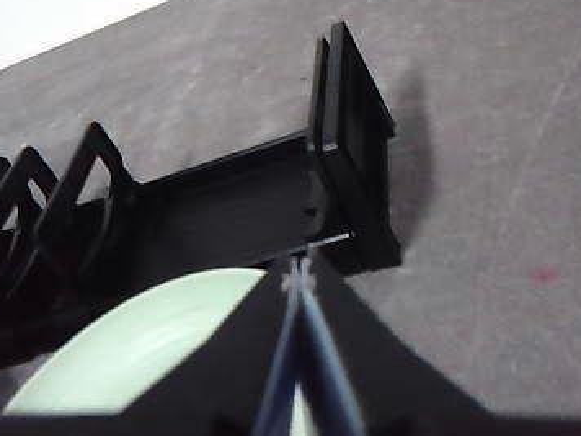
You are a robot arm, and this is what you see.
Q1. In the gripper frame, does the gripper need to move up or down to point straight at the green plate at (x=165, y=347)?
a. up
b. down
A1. b. down

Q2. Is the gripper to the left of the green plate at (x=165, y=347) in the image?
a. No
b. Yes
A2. a. No

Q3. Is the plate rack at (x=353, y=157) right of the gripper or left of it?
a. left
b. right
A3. b. right

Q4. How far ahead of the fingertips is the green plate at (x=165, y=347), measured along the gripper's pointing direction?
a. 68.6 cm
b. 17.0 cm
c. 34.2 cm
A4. b. 17.0 cm

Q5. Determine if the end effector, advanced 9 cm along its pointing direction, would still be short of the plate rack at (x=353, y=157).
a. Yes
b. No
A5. a. Yes

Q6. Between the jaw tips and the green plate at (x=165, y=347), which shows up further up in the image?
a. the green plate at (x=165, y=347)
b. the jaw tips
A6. b. the jaw tips

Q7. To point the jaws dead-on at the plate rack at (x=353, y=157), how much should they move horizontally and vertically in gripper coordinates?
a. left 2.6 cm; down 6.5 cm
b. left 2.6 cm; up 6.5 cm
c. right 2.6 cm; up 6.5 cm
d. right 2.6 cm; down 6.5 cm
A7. d. right 2.6 cm; down 6.5 cm

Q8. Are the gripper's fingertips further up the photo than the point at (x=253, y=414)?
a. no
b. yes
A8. b. yes

